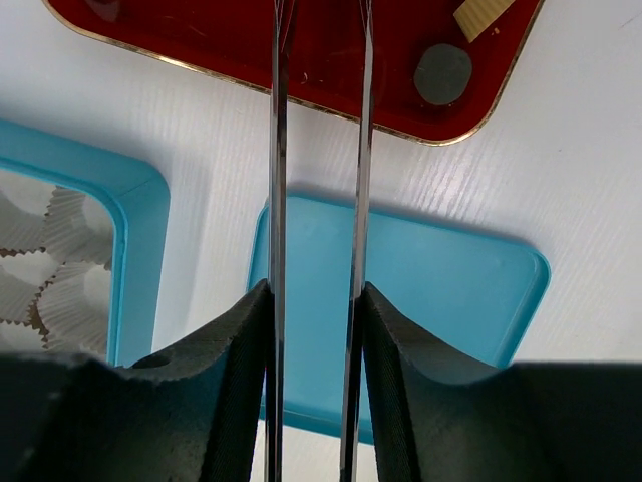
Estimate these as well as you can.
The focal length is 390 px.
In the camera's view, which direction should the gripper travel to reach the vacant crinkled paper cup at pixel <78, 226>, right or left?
left
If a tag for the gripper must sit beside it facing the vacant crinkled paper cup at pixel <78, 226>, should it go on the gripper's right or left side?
left
